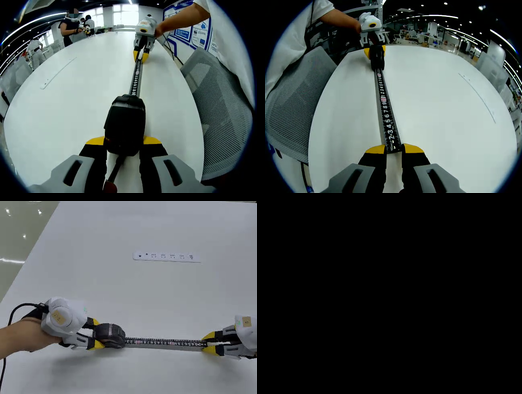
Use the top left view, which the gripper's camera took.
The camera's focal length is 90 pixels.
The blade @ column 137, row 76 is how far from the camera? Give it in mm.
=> roughly 258 mm
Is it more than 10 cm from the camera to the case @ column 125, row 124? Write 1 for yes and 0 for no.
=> 0
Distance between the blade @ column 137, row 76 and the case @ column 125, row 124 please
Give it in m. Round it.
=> roughly 0.20 m
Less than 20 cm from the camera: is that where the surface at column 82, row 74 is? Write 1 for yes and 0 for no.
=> 0
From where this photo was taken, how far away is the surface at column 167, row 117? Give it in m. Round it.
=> roughly 0.18 m
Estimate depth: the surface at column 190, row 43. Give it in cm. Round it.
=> roughly 144 cm
